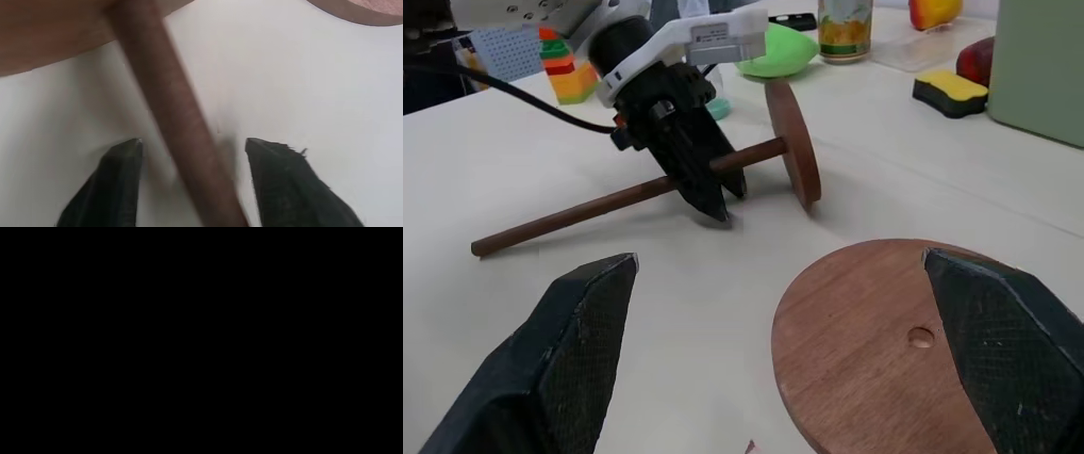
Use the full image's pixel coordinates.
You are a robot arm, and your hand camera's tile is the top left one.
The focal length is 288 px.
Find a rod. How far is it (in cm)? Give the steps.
Pixel: (178, 136)
Endpoints: (172, 158), (212, 140)
Apparent size = sqrt((212 - 172)^2 + (158 - 140)^2) = 44 px
Physical size ≈ 1.2 cm
Depth = focal length * physical size / apparent size = 288 * 1.2 / 44 = 7.9 cm
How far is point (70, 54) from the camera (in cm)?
10.0
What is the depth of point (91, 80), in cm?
10.5
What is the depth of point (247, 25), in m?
0.120
